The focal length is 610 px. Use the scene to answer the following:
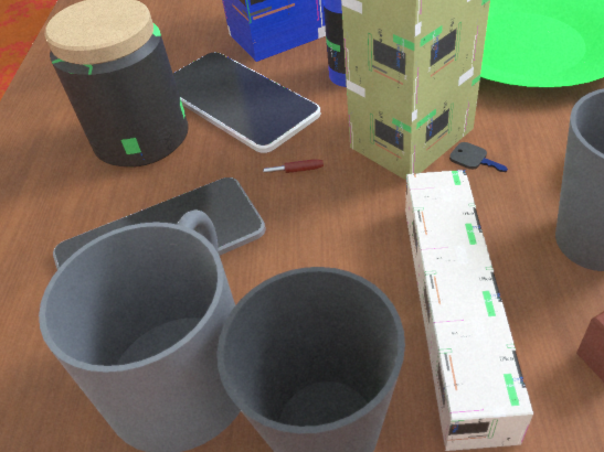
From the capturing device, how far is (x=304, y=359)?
13.99 inches

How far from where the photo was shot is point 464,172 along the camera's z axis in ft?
1.397

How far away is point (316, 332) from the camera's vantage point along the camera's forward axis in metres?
0.342

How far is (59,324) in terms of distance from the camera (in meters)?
0.328

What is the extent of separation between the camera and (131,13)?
1.527ft

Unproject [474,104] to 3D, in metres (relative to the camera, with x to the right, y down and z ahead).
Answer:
(0.144, -0.102, 0.494)

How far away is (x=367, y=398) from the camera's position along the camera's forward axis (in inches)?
14.06

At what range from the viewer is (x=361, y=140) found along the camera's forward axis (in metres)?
0.497

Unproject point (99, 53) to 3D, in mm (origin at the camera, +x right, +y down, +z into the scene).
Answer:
(-143, -123, 443)

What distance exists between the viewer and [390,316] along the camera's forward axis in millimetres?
292

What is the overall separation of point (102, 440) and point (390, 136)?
0.931 feet

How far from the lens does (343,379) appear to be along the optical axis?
366 mm

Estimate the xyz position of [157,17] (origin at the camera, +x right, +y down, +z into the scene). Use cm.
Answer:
(-16.3, -23.8, 69.6)

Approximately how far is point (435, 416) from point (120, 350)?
200 millimetres
